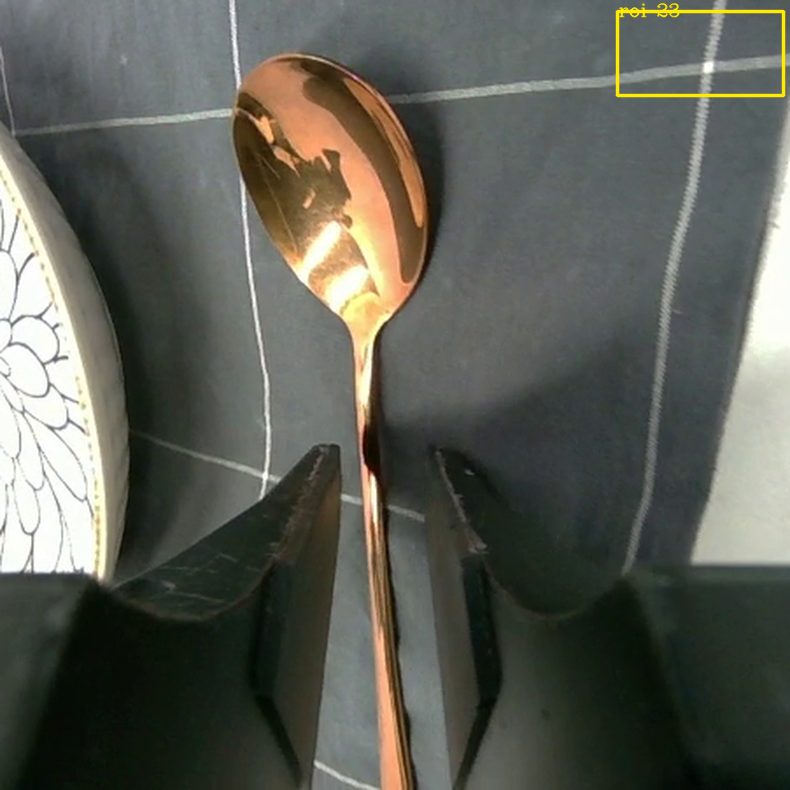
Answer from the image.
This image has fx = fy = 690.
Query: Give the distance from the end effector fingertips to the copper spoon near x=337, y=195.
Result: Something like 58 millimeters.
